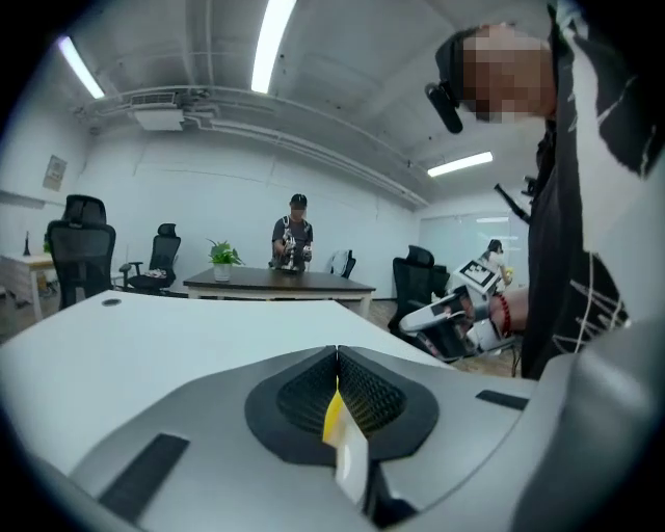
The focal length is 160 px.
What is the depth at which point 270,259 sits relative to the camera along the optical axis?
8.274 ft

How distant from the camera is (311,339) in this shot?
1.141ft

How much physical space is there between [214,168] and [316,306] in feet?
9.614

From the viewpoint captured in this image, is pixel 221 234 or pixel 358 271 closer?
pixel 221 234

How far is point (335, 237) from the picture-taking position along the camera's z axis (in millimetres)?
2985

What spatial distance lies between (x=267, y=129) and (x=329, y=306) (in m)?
2.679

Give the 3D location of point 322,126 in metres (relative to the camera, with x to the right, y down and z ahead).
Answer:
(-0.232, -2.545, 2.281)

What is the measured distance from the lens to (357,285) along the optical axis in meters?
1.259

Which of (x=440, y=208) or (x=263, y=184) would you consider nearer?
(x=263, y=184)

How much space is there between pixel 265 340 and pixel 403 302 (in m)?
1.067

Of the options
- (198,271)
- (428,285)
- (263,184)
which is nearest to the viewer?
(428,285)

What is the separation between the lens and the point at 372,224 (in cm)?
334.2

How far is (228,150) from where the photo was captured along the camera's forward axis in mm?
1992

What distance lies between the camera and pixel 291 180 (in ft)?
8.318

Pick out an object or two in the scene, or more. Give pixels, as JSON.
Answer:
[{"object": "person", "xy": [297, 244]}, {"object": "dark table", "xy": [275, 278]}]

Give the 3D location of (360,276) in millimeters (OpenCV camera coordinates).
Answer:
(526, 222, 3322)

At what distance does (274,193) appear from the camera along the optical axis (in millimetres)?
2443

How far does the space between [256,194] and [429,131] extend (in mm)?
3405
